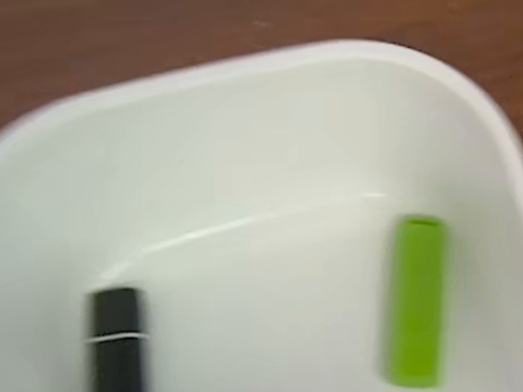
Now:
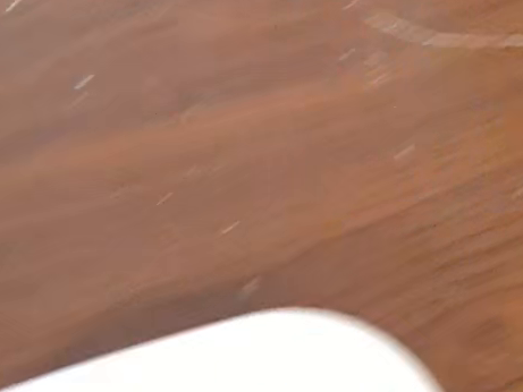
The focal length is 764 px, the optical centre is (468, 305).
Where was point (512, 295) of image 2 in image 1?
out of view
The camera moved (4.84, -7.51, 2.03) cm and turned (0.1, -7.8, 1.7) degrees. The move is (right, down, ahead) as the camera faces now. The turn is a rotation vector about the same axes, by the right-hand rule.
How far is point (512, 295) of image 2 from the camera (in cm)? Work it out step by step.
Match in image 1: out of view, so can't triangulate
Depth by eye ≈ 28.0 cm
